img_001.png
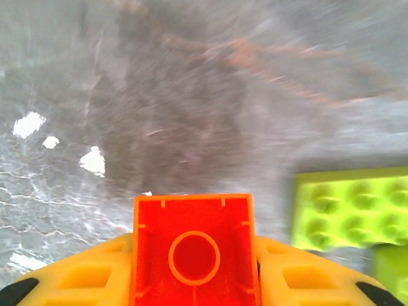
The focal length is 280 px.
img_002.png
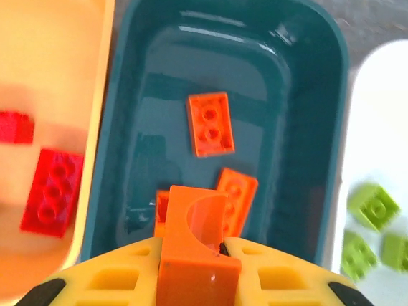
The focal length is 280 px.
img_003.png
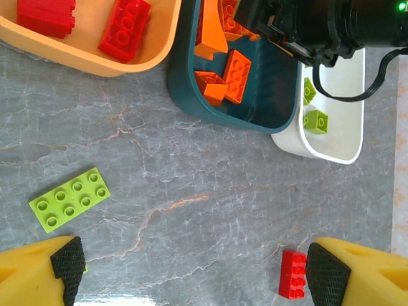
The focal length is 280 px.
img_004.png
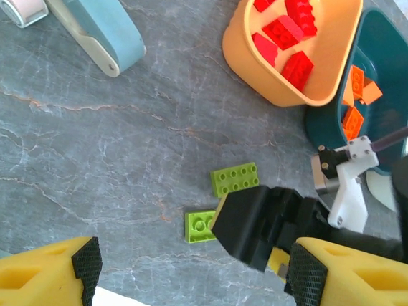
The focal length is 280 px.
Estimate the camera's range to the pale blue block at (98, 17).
23.2 centimeters
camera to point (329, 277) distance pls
7.1 centimeters
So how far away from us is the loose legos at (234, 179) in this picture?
34.6 centimeters
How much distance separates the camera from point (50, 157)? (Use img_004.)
25.3 centimeters
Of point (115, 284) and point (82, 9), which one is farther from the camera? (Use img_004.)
Point (115, 284)
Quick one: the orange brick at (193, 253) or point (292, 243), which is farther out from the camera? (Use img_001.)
Point (292, 243)
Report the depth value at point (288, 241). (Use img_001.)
13.0 centimeters
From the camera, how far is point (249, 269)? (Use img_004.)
36.0 centimeters
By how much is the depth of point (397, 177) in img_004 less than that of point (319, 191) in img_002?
7.7 centimeters
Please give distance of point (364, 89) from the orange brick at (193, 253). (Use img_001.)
8.8 centimeters
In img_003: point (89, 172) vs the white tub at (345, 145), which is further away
The white tub at (345, 145)
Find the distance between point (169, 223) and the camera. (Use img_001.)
7.9 centimeters
